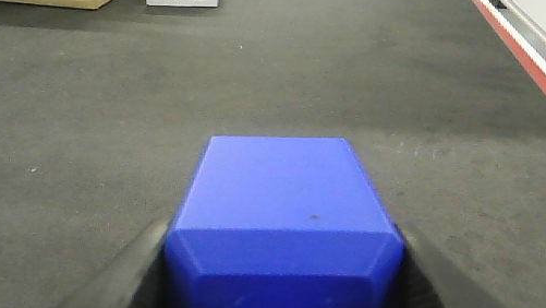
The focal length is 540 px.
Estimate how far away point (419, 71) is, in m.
0.829
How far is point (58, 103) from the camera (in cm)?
68.7
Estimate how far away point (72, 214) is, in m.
0.494
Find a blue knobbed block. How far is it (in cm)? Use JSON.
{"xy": [283, 239], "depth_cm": 10.1}
